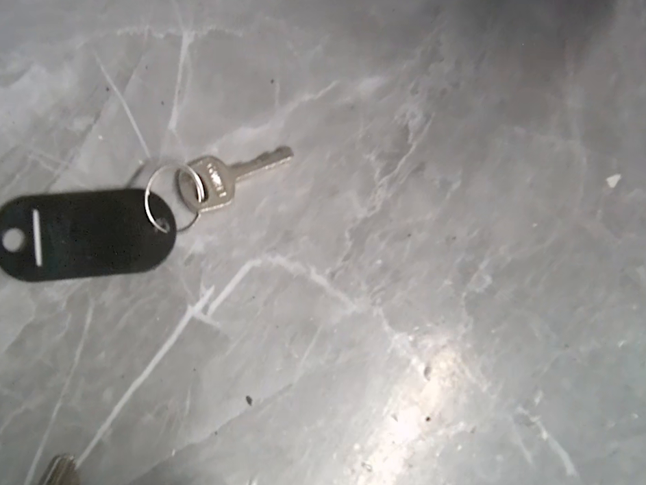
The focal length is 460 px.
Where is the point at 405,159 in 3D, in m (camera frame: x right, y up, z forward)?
(0.023, 0.023, 0.160)

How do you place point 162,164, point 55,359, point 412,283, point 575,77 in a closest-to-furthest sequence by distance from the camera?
point 55,359 → point 162,164 → point 412,283 → point 575,77

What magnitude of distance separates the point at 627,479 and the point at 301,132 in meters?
0.146

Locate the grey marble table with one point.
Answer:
(501, 335)

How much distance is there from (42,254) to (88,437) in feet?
0.153

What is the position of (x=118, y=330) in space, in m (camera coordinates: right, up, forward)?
(-0.055, -0.022, 0.113)

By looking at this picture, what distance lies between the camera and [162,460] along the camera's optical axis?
0.110 metres

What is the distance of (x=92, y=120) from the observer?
12.3 centimetres

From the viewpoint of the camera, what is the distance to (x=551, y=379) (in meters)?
0.164

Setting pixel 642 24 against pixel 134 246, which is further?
pixel 642 24

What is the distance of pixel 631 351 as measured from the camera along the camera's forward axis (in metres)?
0.178

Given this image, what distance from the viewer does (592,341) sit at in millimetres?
173

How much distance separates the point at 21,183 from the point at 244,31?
7.9 centimetres

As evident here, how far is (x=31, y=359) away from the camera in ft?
0.337

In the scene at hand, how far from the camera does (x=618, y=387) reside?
0.173 meters

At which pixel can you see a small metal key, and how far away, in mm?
(234,176), 134 mm

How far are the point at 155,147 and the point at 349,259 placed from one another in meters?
0.065

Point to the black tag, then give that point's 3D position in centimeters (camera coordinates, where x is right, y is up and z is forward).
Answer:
(85, 243), at (-6.3, 0.0, 11.2)

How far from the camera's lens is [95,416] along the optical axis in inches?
4.17

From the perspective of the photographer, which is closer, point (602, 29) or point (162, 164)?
point (162, 164)
